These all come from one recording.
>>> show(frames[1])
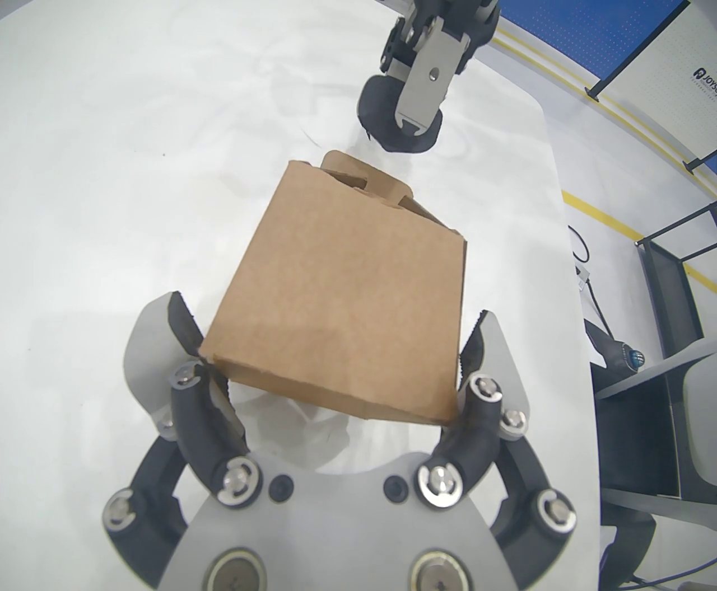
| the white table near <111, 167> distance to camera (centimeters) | 16.3 |
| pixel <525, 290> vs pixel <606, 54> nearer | pixel <525, 290> |
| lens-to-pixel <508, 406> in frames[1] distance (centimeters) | 8.1 |
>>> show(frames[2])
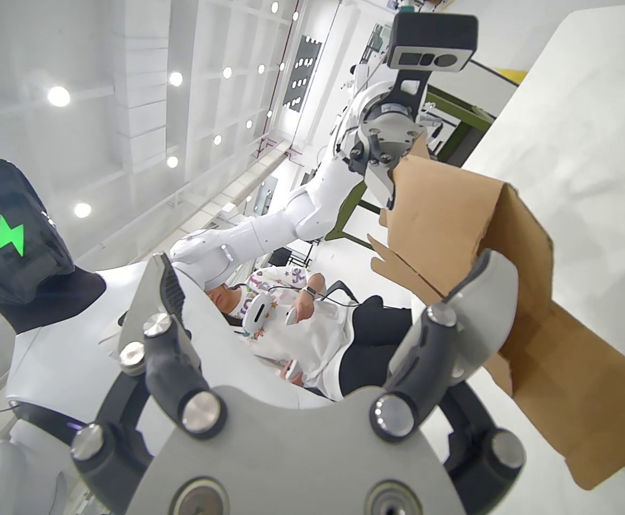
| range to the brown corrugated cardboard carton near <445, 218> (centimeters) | 15.8 |
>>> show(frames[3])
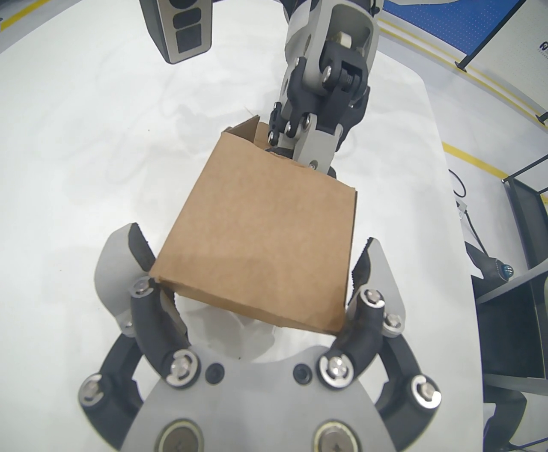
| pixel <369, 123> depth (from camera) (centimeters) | 29.0 |
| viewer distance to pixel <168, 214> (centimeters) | 16.7 |
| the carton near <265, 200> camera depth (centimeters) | 10.0 |
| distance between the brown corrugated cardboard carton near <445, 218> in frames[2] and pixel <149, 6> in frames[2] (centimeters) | 521.4 |
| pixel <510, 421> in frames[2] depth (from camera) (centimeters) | 27.2 |
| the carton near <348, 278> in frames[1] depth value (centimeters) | 9.4 |
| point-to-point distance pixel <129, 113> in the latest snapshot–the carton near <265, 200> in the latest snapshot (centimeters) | 19.0 |
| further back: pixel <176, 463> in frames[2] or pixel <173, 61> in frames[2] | pixel <173, 61> in frames[2] |
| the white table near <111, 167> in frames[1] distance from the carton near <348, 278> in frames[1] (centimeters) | 18.3 |
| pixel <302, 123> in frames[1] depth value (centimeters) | 22.7 |
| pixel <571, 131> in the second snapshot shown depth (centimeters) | 29.6 |
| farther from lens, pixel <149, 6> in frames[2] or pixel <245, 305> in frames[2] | pixel <149, 6> in frames[2] |
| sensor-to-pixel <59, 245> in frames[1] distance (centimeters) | 13.8 |
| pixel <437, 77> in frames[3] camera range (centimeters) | 184.2 |
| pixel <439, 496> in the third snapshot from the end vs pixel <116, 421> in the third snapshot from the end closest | pixel <439, 496> in the third snapshot from the end |
